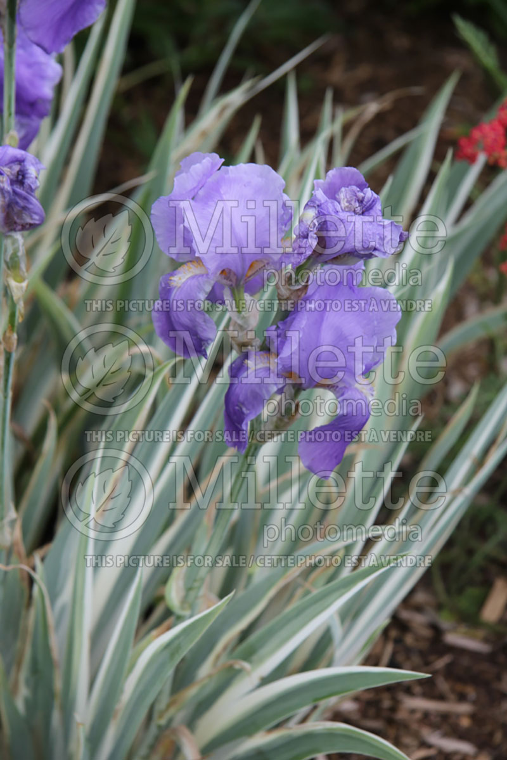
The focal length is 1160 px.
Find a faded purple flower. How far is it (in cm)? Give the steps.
Location: (345, 221)
Edges: (301, 215), (407, 235)
Apparent size = √((407 - 301)² + (235 - 215)²) = 108 px
Physical size ≈ 6.1 cm
Distance from the camera = focal length × physical size / apparent size = 1160 × 6.1 / 108 = 65.5 cm
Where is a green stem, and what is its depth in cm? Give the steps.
Location: (218, 530)
Edges: (191, 613), (251, 442)
Apparent size = √((251 - 191)² + (613 - 442)²) = 181 px
Physical size ≈ 11.9 cm
Distance from the camera = focal length × physical size / apparent size = 1160 × 11.9 / 181 = 76.3 cm
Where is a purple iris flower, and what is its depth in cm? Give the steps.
Location: (322, 362)
Edges: (242, 449), (372, 288)
Apparent size = √((372 - 242)² + (449 - 288)²) = 207 px
Physical size ≈ 11.9 cm
Distance from the camera = focal length × physical size / apparent size = 1160 × 11.9 / 207 = 66.7 cm
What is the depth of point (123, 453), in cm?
87.8
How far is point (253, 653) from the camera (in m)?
0.855
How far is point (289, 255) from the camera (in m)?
0.653
